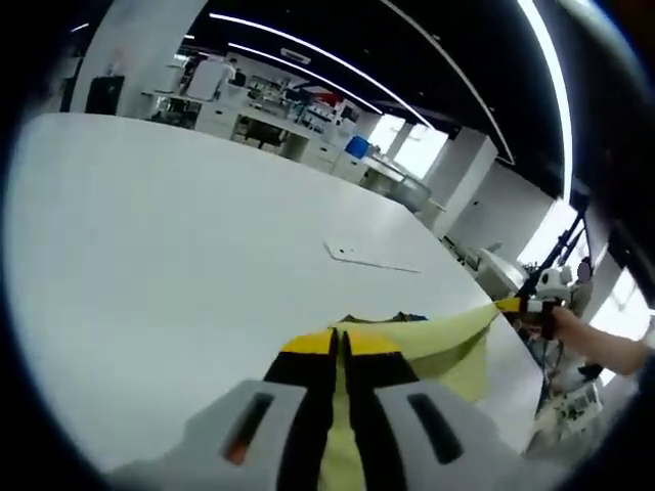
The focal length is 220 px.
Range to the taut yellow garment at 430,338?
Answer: 0.6 feet
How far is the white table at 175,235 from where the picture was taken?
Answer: 0.8 feet
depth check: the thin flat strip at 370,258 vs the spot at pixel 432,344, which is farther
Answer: The thin flat strip at 370,258
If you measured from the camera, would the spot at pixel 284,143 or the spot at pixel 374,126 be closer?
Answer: The spot at pixel 284,143
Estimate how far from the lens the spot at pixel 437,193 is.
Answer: 14.1 feet
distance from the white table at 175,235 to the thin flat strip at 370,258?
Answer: 1.3 feet
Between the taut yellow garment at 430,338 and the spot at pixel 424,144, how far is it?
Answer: 21.4 feet
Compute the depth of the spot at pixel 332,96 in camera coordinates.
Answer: 19.8 feet
